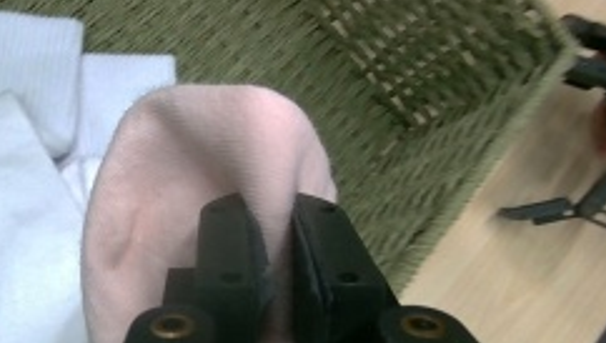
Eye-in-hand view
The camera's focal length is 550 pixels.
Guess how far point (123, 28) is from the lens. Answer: 0.281m
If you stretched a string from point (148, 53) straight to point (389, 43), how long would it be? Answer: 0.132m
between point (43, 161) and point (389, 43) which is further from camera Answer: point (389, 43)
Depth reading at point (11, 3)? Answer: 0.256m
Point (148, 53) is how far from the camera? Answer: 0.284m
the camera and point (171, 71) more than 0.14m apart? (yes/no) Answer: yes
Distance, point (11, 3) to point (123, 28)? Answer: 0.057m
